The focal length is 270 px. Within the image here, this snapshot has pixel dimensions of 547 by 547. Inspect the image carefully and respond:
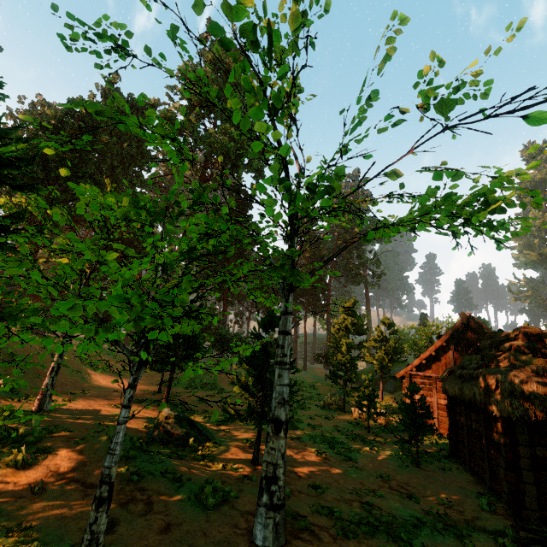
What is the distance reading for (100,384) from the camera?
22.2 meters

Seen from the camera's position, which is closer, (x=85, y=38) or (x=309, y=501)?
(x=85, y=38)

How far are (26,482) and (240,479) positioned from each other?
20.4 feet

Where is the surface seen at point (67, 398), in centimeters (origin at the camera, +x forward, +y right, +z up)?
(1695, -1279, -776)

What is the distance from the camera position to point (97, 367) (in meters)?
25.0

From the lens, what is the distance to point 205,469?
9852 millimetres

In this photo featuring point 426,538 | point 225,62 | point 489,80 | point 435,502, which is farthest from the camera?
point 225,62

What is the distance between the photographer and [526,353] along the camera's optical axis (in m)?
11.0

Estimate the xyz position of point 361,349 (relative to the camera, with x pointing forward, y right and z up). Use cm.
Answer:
(3556, 1139, -984)

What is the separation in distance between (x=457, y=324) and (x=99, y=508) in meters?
21.2

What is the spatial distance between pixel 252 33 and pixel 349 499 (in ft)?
43.3

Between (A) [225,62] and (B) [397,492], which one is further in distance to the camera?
(A) [225,62]

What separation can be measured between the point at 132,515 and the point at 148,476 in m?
1.71

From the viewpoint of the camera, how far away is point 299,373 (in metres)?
48.6

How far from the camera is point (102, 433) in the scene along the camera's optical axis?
9.87 m

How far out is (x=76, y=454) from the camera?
869 cm

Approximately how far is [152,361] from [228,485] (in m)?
8.83

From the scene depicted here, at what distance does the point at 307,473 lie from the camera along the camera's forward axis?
11.0 m

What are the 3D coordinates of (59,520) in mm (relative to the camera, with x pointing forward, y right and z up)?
(6047, -4734, -5452)

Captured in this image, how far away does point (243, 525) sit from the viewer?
678 cm

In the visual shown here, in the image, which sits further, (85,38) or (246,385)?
(246,385)

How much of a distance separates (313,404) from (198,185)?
76.5 ft

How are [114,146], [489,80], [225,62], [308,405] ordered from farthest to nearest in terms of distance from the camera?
1. [225,62]
2. [114,146]
3. [308,405]
4. [489,80]
